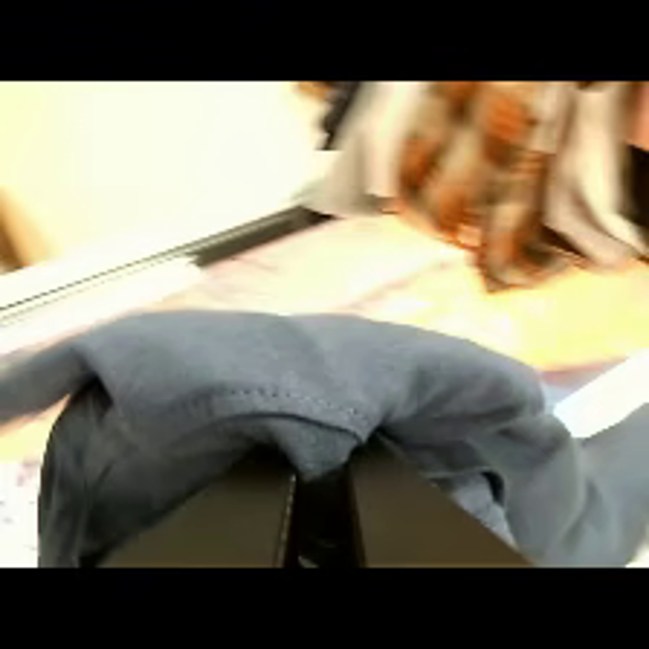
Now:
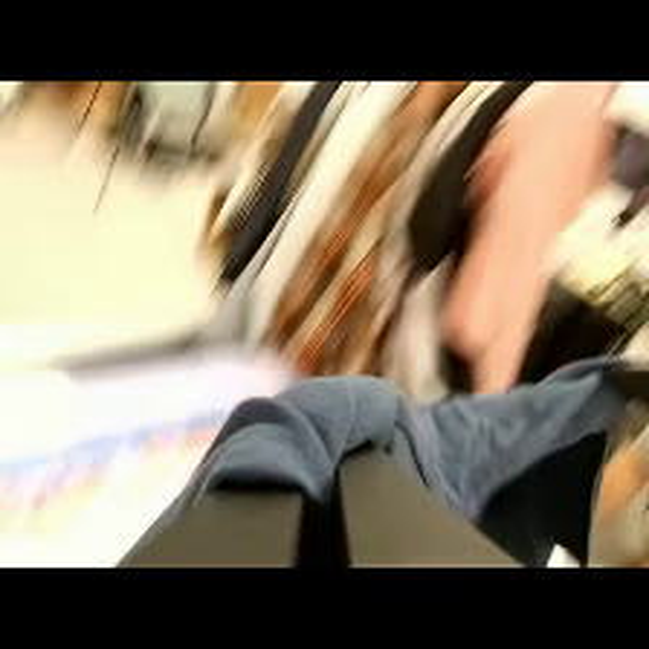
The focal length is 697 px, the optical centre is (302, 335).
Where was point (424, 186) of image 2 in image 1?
out of view
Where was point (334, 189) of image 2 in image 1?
out of view
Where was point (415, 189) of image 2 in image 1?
out of view
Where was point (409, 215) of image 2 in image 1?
out of view
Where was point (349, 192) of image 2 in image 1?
out of view
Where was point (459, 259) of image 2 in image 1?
out of view
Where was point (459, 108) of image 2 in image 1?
out of view
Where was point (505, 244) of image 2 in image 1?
out of view
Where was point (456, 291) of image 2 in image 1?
out of view
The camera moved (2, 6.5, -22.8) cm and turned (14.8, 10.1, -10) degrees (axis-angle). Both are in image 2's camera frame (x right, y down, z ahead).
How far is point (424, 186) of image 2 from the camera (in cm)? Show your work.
Match in image 1: out of view, so can't triangulate
Depth by eye ≈ 114.8 cm
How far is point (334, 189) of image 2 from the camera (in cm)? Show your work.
Match in image 1: out of view, so can't triangulate
Depth by eye ≈ 121.2 cm
